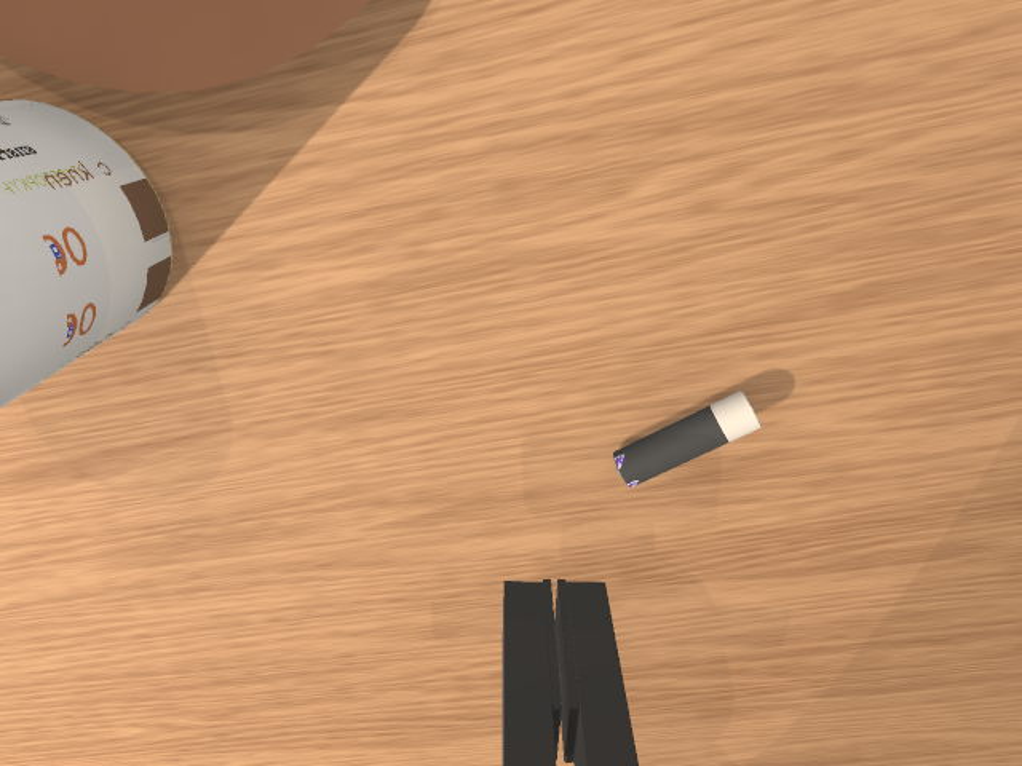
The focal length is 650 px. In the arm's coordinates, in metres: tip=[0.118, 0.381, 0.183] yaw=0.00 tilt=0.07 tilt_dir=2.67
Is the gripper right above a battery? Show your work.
Battery: pixel (685, 439)
Where the gripper would land: (550, 338)
Offset right in the picture ≈ 0.048 m
Offset up in the picture ≈ -0.030 m
Picture right, in the arm's axes = (cos(yaw), sin(yaw)) = (cos(0.00), sin(0.00)) = (1.000, 0.000)
Picture up, in the arm's axes = (-sin(yaw), cos(yaw)) = (0.000, 1.000)
Move = offset right · picture right + offset up · picture up = 0.048 · (1.000, 0.000) + (-0.030) · (0.000, 1.000) = (0.048, -0.030) m
Target = tip + move = (0.118, 0.381) + (0.048, -0.030) = (0.166, 0.351) m
Length of the move = √(0.048² + (-0.030)²) = 0.057 m
Lined up (within 0.02 m)? 0.057 ≥ 0.02, so no
